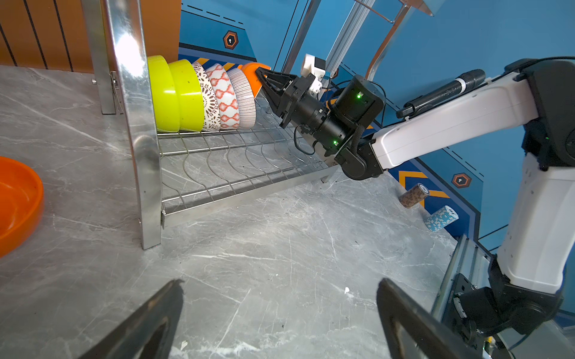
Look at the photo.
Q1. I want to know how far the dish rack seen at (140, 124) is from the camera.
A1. 0.162 meters

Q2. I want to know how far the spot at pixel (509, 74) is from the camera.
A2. 0.256 meters

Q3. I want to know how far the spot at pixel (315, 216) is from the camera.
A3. 0.419 meters

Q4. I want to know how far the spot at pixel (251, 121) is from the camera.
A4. 0.392 meters

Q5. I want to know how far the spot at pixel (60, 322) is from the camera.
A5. 0.190 meters

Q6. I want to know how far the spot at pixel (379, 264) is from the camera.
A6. 0.407 meters

